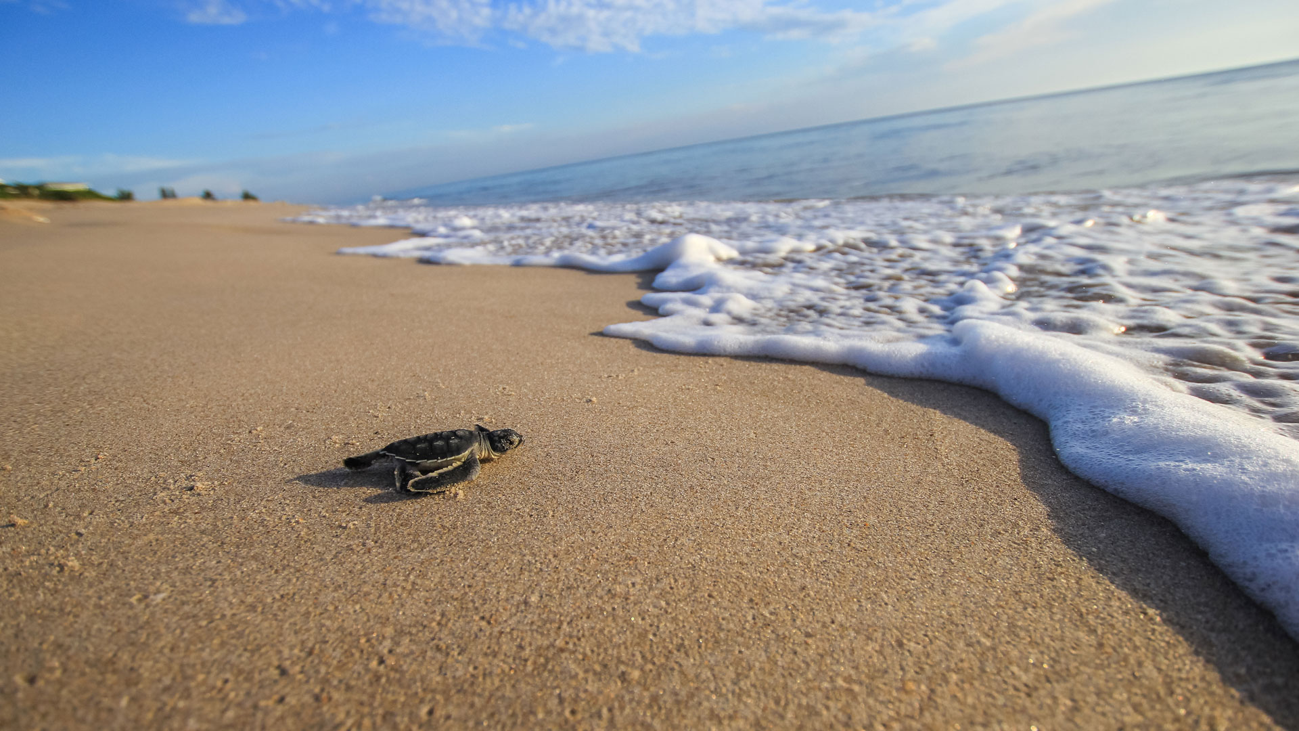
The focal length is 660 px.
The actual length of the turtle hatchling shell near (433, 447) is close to 4 cm.
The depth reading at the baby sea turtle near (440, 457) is 28 cm.
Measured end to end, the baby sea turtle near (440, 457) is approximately 8 cm.
